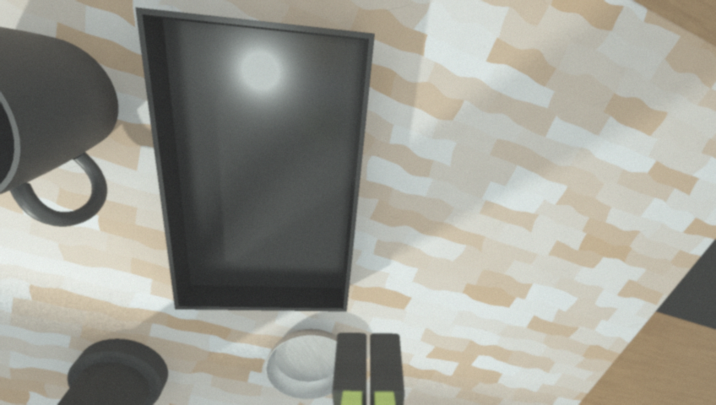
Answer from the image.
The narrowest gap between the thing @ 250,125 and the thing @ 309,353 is 4.3cm.
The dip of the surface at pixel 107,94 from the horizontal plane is 84 deg.
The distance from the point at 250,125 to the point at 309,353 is 25.3cm.
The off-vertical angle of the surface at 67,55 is 5 deg.
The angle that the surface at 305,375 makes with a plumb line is 90 deg.
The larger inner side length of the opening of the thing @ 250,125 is 23.0cm.
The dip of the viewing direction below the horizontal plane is 67 deg.
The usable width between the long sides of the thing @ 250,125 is 14.7cm.
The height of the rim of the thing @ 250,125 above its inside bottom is 3.1cm.
